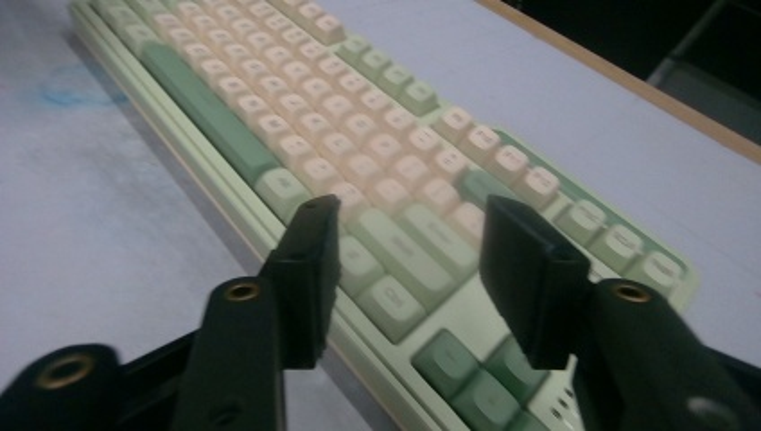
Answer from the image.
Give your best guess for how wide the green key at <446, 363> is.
1.7 cm
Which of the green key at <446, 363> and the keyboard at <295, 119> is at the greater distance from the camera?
the keyboard
